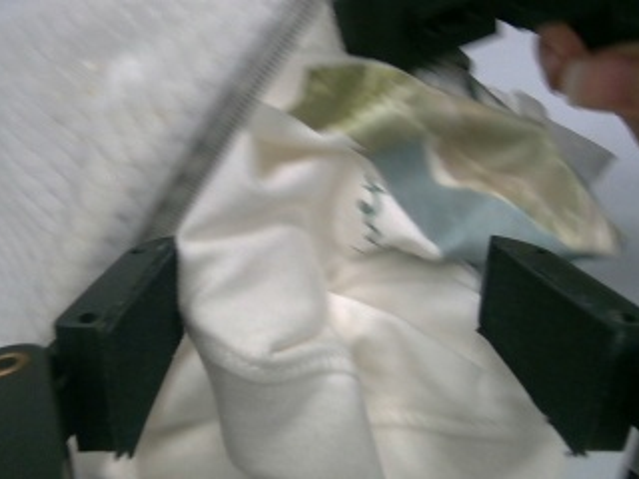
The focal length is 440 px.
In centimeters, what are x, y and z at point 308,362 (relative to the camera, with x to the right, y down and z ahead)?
(-0.3, 2.7, 9.4)

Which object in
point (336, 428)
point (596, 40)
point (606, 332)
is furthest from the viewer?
point (596, 40)

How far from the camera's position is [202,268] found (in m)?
0.097

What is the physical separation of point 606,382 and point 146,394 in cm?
7.4

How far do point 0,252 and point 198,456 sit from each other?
0.134 metres

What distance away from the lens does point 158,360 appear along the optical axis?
3.19 inches

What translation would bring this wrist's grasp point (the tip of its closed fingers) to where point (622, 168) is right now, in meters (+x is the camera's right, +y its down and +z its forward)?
(0.160, -0.045, 0.129)

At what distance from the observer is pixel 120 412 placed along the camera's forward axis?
6.6 centimetres

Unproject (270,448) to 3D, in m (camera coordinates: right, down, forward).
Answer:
(-0.011, 0.046, 0.094)

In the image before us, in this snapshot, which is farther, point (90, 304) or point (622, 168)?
point (622, 168)

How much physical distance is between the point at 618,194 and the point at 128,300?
0.247 metres

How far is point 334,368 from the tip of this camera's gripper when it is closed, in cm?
2.8

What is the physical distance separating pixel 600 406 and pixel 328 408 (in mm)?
49

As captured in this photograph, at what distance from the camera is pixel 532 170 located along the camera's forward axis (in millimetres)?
125

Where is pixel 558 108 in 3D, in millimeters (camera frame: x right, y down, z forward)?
(145, -80, 274)

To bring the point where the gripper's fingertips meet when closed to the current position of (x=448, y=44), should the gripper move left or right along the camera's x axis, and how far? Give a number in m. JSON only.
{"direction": "right", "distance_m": 0.040}

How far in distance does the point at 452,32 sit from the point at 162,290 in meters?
0.118

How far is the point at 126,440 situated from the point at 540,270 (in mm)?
79

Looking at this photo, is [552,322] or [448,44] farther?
[448,44]

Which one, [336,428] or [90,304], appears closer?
[90,304]

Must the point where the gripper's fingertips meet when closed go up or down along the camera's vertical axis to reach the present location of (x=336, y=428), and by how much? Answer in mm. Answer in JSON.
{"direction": "down", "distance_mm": 33}

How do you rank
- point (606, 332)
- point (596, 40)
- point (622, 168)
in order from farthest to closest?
point (622, 168), point (596, 40), point (606, 332)

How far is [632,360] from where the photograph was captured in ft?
0.220

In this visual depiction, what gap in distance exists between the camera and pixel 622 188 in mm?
234

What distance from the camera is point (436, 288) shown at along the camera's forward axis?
0.394 ft

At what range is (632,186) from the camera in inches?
9.28

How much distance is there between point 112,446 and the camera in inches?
2.53
